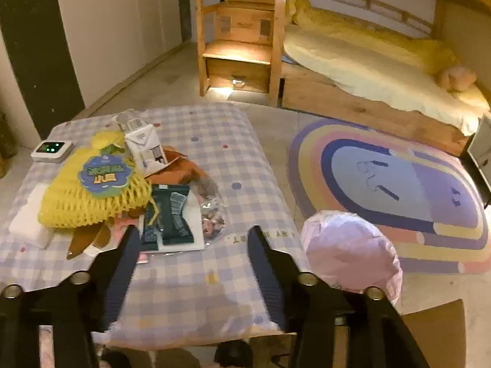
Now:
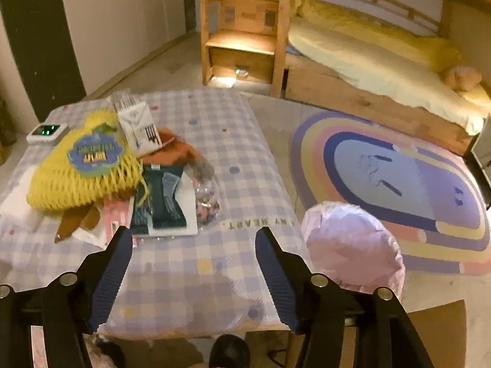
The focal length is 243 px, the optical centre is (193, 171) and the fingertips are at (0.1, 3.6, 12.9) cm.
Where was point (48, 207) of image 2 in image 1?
[61, 226]
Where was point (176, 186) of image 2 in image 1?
[183, 204]
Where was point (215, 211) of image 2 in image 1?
[219, 226]
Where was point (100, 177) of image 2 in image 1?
[111, 197]
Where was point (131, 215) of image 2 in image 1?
[141, 233]
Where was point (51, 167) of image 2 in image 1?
[62, 187]
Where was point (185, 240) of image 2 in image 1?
[192, 254]
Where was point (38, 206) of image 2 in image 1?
[50, 225]
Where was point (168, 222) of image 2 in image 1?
[177, 238]
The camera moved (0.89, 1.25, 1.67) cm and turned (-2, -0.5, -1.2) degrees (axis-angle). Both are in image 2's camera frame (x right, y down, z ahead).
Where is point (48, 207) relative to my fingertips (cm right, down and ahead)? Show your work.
Same point in image 1: (61, 226)
Lens distortion: too large to triangulate
Depth: about 24.5 cm
Right of the camera: about -16.8 cm
Down from the camera: about 4.1 cm
Offset = (right, down, depth) - fingertips = (-16.8, 4.1, 24.5) - (0.1, 3.6, 12.9) = (-16.9, 0.5, 11.6) cm
Between the fingers? no
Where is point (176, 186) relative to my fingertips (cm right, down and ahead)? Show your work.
Same point in image 1: (183, 204)
Lens distortion: small
Without the rotation = (183, 204) rotated by (2, 0.5, 1.2) degrees = (185, 195)
Shift in x = 185 - 176 = 9 px, too small to triangulate
Depth: about 26.7 cm
Right of the camera = (x - centre x) * depth / focal length = (176 - 193) * 26.7 / 243 = -1.9 cm
Down from the camera = (y - centre y) * depth / focal length = (186 - 171) * 26.7 / 243 = 1.6 cm
Offset = (right, down, depth) - fingertips = (-1.9, 1.6, 26.7) - (0.1, 3.6, 12.9) = (-2.0, -2.0, 13.8) cm
Between the fingers? no
